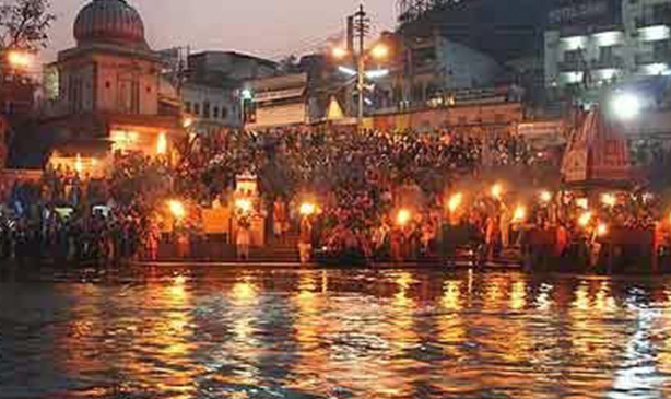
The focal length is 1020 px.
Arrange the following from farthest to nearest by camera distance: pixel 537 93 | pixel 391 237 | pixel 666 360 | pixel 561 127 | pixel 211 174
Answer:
pixel 537 93
pixel 561 127
pixel 211 174
pixel 391 237
pixel 666 360

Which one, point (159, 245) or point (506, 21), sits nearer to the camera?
point (159, 245)

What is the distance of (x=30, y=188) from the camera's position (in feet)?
154

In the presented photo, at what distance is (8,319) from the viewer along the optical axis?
16888 mm

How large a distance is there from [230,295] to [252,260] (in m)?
11.8

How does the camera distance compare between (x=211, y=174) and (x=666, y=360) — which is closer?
(x=666, y=360)

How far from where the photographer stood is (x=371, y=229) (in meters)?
32.2

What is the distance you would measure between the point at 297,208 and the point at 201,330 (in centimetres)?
2105

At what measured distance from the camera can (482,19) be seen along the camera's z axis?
7903cm

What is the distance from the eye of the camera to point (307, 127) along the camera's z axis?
5452 cm

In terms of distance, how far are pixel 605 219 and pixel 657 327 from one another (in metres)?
14.2

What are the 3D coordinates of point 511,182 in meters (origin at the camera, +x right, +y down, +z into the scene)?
(6.61, -0.65, 38.39)

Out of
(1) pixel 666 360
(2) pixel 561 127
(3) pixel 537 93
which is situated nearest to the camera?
(1) pixel 666 360

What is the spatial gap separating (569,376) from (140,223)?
77.2 feet

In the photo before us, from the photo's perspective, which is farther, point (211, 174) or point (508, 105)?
point (508, 105)

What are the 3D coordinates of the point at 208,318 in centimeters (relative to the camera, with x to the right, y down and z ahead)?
(-214, 201, 1709)

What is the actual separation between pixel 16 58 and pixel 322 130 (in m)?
23.0

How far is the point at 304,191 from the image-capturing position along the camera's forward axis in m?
37.3

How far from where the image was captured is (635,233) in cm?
2896

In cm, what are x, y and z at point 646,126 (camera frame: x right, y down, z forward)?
(1605, -378, 5311)

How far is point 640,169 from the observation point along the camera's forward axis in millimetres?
35021

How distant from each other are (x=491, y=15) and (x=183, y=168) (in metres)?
46.0

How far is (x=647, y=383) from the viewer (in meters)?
11.2
